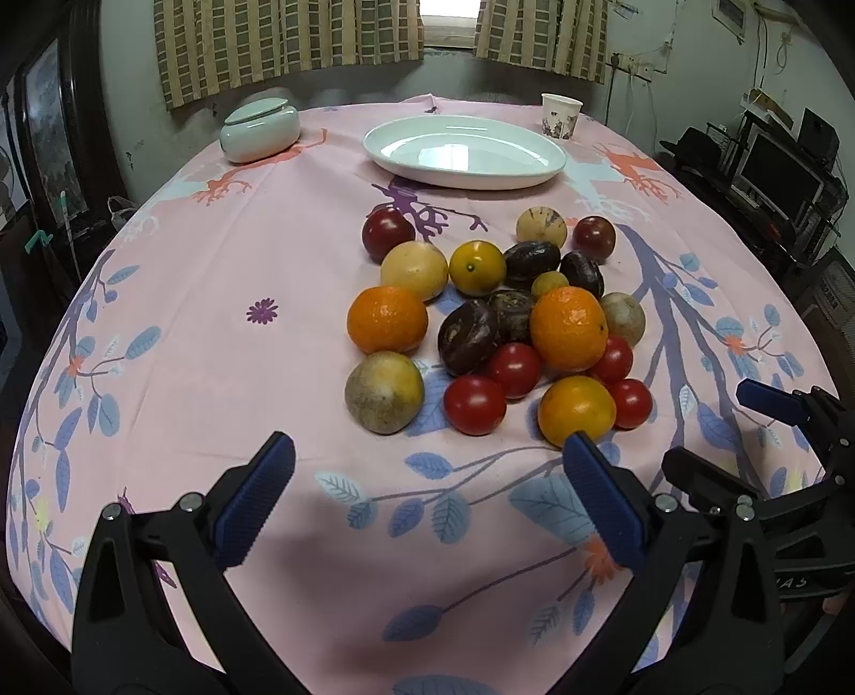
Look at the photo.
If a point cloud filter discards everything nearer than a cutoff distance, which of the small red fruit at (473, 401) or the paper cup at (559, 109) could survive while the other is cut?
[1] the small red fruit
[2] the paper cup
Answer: 2
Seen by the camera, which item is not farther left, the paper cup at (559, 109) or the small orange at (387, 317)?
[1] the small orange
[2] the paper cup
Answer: 2
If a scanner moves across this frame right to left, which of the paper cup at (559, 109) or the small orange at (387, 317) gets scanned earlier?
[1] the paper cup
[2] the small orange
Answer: 1
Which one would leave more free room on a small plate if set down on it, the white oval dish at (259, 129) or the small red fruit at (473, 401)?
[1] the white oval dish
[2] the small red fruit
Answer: 2
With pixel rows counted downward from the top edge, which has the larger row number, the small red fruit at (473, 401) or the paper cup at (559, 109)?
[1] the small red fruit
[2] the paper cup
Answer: 1
